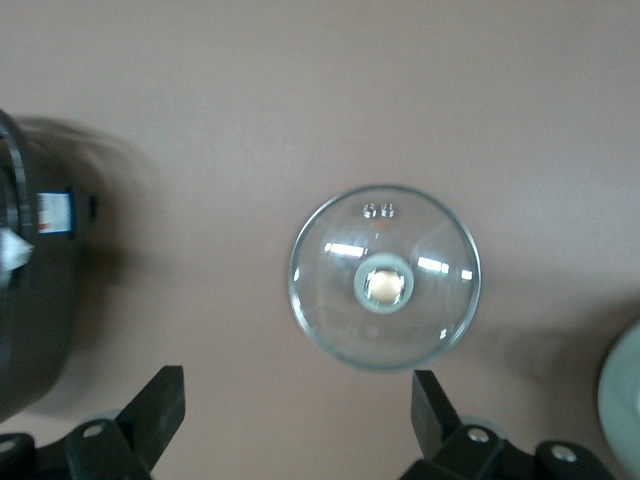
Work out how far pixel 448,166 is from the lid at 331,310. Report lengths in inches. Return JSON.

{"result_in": 9.3}

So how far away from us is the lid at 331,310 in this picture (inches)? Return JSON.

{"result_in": 20.0}

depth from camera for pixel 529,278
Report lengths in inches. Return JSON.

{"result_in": 19.0}

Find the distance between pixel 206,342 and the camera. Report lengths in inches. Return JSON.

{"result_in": 20.8}

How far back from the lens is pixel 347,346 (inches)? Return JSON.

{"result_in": 20.1}

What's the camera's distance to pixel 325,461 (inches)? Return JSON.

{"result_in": 20.7}

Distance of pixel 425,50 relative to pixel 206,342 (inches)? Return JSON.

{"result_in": 18.5}

